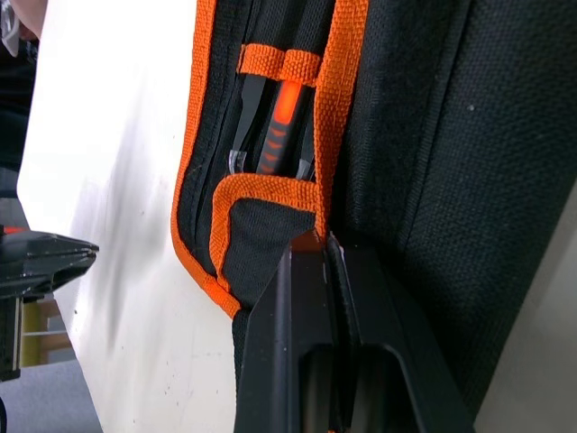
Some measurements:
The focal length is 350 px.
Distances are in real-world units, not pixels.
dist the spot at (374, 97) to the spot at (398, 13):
0.02 m.
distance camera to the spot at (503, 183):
0.07 m.
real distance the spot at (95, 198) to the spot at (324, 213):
0.28 m.
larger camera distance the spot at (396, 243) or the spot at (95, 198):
The spot at (95, 198).
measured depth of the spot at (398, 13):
0.08 m.
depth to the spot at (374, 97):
0.09 m.
